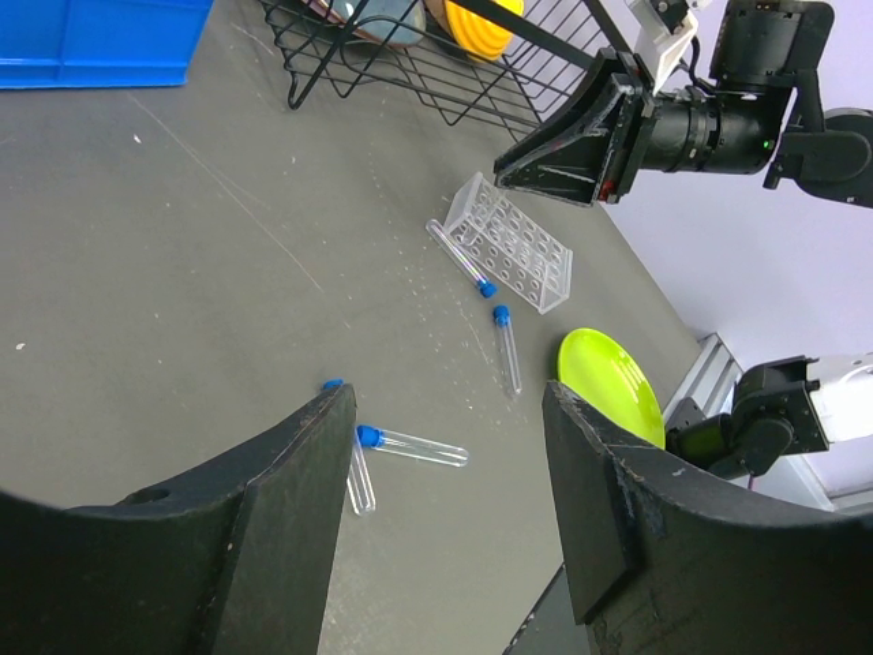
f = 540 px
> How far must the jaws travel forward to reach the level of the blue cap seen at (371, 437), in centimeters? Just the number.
8.2
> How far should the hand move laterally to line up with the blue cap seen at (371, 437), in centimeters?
left 4.7
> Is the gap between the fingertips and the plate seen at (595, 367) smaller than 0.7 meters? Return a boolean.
True
